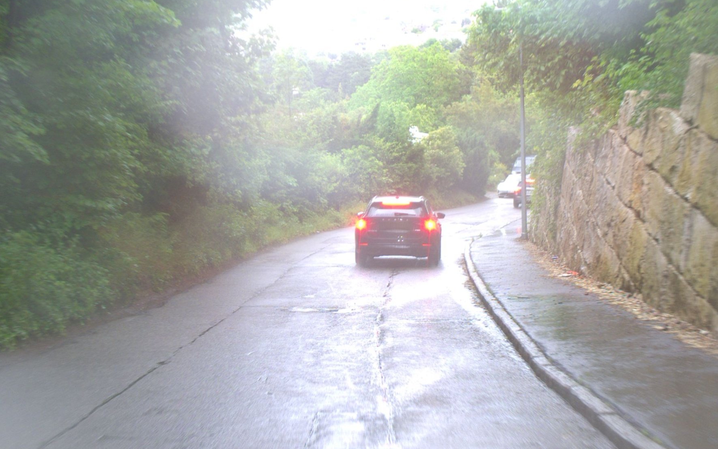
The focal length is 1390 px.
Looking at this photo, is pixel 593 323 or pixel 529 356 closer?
pixel 529 356

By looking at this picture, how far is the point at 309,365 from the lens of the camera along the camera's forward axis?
12510mm

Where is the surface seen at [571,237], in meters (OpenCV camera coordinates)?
(4.13, 0.26, 27.08)

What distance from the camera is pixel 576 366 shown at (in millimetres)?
11615

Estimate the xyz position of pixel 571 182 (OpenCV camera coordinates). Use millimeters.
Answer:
(4226, -827, 27749)

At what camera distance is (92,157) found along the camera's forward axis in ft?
55.4

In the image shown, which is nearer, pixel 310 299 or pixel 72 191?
pixel 72 191

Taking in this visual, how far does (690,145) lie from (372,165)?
4188cm

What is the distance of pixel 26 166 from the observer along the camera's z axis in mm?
16751

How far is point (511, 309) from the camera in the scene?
17.1 meters

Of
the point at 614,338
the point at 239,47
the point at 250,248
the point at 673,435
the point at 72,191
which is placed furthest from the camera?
the point at 250,248

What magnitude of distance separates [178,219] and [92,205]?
9538 mm

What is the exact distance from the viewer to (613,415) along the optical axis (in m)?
8.95

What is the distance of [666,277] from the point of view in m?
15.5

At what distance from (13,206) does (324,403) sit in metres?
7.46

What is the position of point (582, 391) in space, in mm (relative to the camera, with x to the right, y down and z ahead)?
(1636, 1213, 10181)

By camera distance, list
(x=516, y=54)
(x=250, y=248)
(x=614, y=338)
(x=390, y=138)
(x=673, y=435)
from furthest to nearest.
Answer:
(x=390, y=138), (x=516, y=54), (x=250, y=248), (x=614, y=338), (x=673, y=435)

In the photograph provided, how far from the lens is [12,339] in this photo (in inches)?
499

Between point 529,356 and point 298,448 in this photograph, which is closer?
point 298,448

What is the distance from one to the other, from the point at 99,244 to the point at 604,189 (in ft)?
27.1

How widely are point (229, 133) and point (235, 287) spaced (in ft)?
12.8

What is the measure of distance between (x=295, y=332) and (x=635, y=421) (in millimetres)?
7020

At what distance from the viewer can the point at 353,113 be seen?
63758 millimetres
